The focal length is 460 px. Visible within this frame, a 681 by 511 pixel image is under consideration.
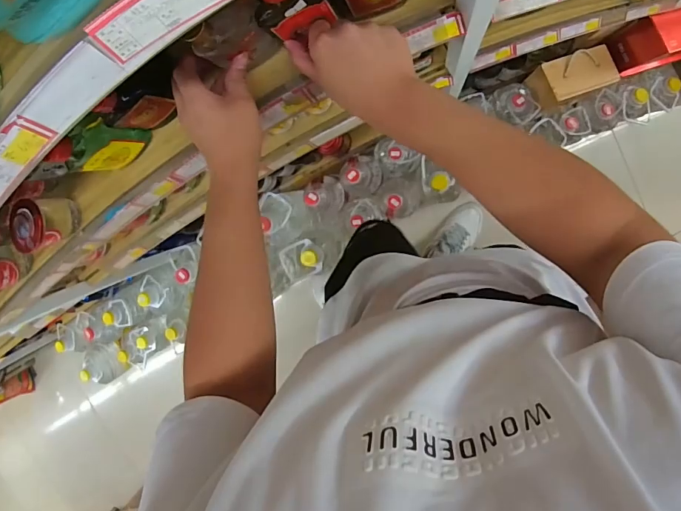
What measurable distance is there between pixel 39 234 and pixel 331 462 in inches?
18.04

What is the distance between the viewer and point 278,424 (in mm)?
268

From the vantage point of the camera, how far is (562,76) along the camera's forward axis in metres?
0.963

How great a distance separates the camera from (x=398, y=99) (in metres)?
0.378

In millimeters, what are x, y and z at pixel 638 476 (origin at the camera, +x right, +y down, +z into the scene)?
(130, 94, 150)

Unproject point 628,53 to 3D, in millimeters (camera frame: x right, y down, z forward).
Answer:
(705, -541, 904)

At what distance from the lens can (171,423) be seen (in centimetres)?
34.7

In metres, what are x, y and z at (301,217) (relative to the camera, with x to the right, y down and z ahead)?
(-0.122, -0.118, 1.410)

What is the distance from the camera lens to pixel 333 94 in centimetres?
40.1

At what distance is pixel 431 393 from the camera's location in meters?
0.258

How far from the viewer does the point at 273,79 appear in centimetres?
46.9

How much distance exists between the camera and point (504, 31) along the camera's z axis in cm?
67.8

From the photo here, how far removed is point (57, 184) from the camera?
0.536 metres
